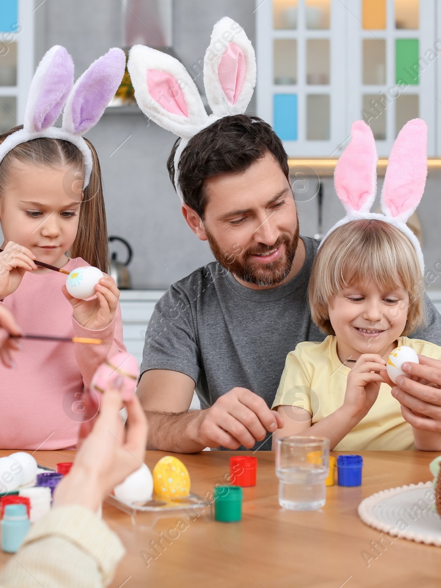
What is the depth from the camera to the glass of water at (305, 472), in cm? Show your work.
Edge pixels: (301, 435), (301, 510)
Real size parallel to the image plane: about 10.2 cm
Size in pixels = 510 - 435 = 75 px
Focal length: about 810 px
Depth = focal length * real size / size in pixels = 810 * 10.2 / 75 = 110.2 cm
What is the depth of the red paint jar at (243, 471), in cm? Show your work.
Edge pixels: (243, 455), (243, 487)
Real size parallel to the image plane: about 4.7 cm
Size in pixels = 487 - 455 = 32 px
Depth = focal length * real size / size in pixels = 810 * 4.7 / 32 = 119.0 cm
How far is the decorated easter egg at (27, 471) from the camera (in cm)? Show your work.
Edge pixels: (19, 451), (32, 485)
Real size parallel to the image plane: about 5.0 cm
Size in pixels = sqrt((32 - 19)^2 + (485 - 451)^2) = 36 px
Depth = focal length * real size / size in pixels = 810 * 5.0 / 36 = 112.5 cm
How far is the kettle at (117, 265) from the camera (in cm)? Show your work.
Edge pixels: (120, 236), (122, 289)
Real size parallel to the image plane: about 24.1 cm
Size in pixels = sqrt((122 - 120)^2 + (289 - 236)^2) = 53 px
Depth = focal length * real size / size in pixels = 810 * 24.1 / 53 = 368.3 cm
